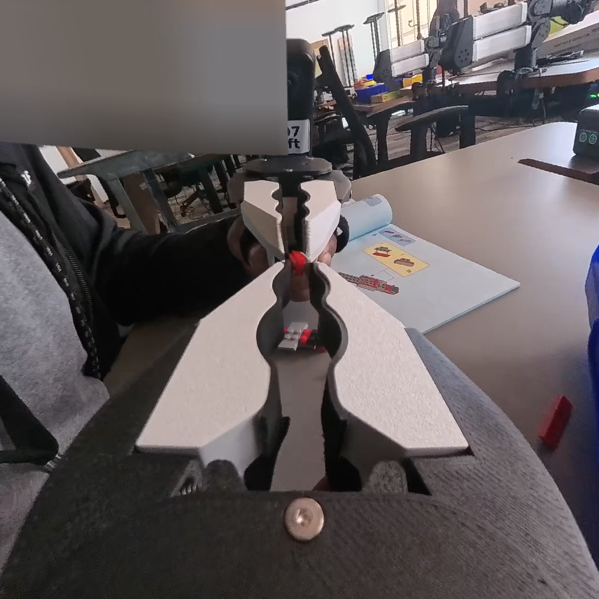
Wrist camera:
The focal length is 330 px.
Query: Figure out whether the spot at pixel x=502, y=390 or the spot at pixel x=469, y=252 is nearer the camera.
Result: the spot at pixel x=502, y=390
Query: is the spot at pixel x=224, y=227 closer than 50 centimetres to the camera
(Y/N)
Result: Y
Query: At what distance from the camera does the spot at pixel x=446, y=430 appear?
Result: approx. 6.8 centimetres
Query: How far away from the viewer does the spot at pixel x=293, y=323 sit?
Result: approx. 30.4 centimetres
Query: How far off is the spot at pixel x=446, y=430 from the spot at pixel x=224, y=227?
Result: approx. 31.1 centimetres
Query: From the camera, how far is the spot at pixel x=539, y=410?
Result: approx. 18.9 centimetres
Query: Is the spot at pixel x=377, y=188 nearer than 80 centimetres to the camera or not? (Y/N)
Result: Y
